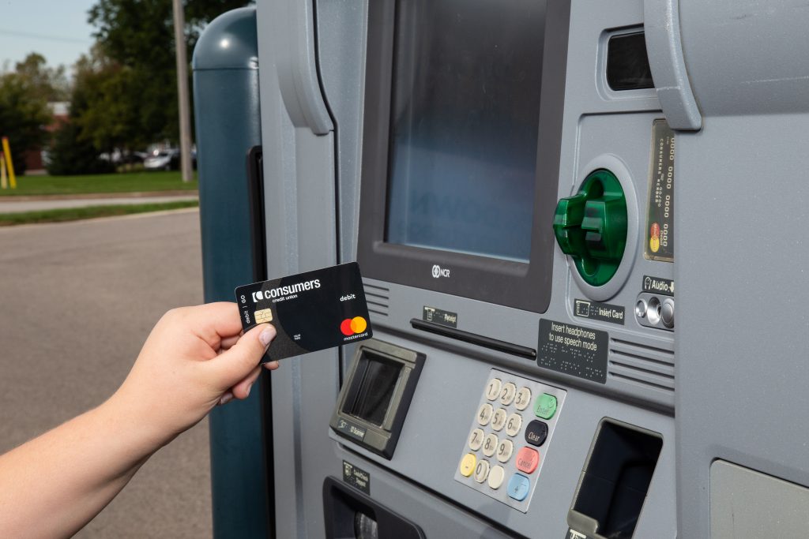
Prompt: how long is the black debit card at column 307, row 310 actually, not in the image
(a) 9.2 cm
(b) 16.0 cm
(c) 27.8 cm
(d) 5.3 cm
Response: (a)

